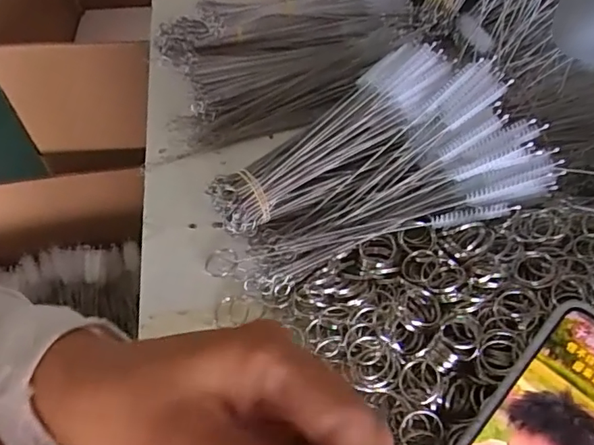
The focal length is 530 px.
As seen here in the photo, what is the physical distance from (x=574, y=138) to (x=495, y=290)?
19.2 cm

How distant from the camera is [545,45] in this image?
0.460m

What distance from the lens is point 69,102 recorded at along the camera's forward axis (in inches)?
29.23

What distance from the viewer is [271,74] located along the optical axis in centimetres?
47.4

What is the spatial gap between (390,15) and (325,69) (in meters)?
0.092

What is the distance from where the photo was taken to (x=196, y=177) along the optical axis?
0.431 metres

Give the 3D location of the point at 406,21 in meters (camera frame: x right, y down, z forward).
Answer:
(0.105, -0.193, 0.509)

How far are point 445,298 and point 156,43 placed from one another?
355mm

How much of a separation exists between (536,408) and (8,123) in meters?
2.108

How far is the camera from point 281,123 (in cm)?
45.6

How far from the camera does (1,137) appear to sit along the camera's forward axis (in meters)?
1.978

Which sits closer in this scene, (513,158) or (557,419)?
(557,419)

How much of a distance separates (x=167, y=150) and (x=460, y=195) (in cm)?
24.2

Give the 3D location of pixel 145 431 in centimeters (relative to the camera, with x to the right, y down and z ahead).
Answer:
(-4.7, 6.4, 16.3)

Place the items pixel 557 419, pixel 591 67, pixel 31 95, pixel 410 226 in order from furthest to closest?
pixel 31 95
pixel 591 67
pixel 410 226
pixel 557 419

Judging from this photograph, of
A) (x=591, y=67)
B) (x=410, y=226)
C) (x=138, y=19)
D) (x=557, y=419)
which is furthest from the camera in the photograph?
(x=138, y=19)

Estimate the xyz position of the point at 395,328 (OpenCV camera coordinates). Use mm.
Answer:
(60, 64, 323)

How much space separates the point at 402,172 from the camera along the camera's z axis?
379mm

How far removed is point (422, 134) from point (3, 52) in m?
0.567

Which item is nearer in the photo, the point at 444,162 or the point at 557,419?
the point at 557,419

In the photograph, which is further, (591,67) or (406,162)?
(591,67)

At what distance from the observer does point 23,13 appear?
1.057 metres

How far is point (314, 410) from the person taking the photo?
0.159 m
